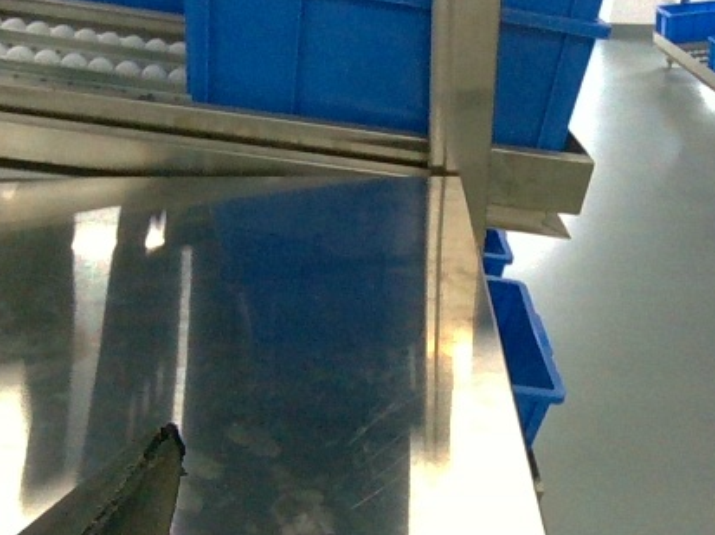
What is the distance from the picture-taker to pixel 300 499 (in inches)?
14.10

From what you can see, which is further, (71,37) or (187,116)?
(71,37)

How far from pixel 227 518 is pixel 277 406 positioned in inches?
3.52

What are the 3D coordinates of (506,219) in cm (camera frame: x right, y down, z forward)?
(18.5, -6.0, 85.2)

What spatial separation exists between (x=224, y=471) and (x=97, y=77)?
28.94 inches

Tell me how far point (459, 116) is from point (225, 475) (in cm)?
47.4

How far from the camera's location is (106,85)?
93.7 cm

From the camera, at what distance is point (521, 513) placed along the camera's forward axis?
1.134 ft

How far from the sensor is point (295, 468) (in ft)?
1.239

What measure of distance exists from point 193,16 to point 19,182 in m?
0.261

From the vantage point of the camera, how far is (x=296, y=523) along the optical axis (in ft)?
1.129

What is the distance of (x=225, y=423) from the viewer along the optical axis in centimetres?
41.2

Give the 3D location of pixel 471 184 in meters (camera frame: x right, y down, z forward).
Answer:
(0.125, -0.091, 0.755)

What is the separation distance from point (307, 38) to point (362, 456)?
546mm

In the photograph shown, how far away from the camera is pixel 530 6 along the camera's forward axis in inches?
29.55

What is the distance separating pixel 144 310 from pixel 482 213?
39.9 cm

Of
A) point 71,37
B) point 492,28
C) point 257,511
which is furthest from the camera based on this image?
point 71,37

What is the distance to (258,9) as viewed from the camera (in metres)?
0.776

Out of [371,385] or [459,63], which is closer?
[371,385]

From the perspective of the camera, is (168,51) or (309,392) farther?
(168,51)

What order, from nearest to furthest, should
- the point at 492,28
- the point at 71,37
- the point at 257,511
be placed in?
the point at 257,511
the point at 492,28
the point at 71,37

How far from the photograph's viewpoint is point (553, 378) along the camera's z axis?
43.68 inches

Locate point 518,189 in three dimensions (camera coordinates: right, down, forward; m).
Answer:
(0.192, -0.093, 0.819)
